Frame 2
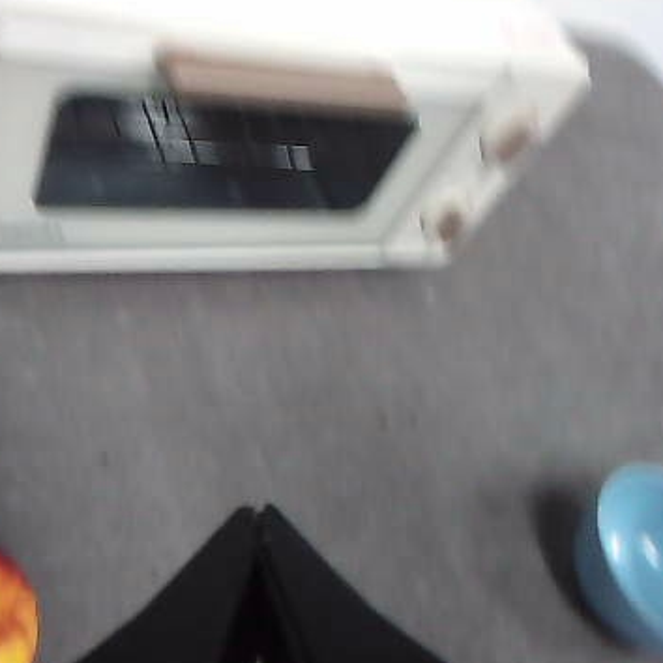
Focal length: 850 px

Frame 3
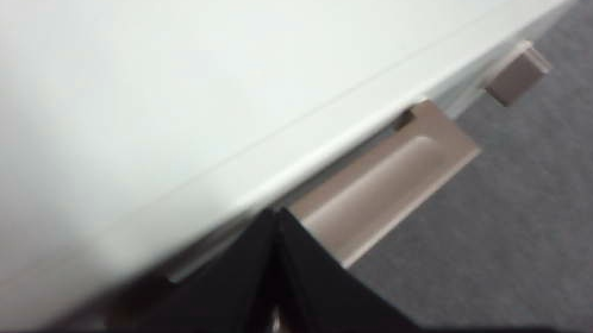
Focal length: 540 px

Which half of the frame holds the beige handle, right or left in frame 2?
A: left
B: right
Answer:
A: left
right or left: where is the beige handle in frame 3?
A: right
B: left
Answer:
A: right
